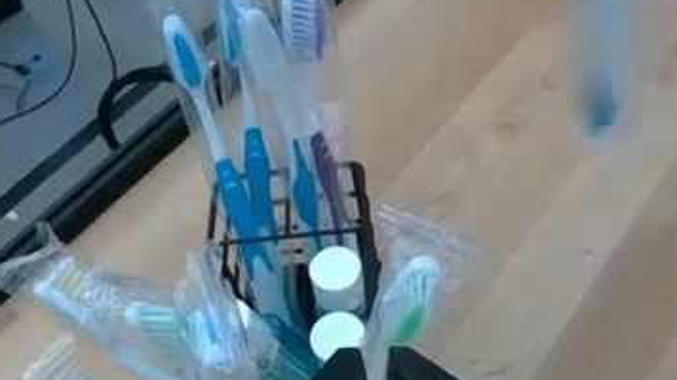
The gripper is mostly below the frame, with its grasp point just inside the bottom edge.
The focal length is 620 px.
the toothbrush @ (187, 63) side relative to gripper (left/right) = Left
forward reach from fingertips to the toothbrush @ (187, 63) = 15.0 centimeters
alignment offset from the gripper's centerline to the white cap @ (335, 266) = 0.1 centimeters to the left / 3.5 centimeters down
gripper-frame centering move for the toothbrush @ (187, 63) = 5.9 centimeters to the left / 4.6 centimeters up
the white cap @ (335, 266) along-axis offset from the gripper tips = 14.6 centimeters
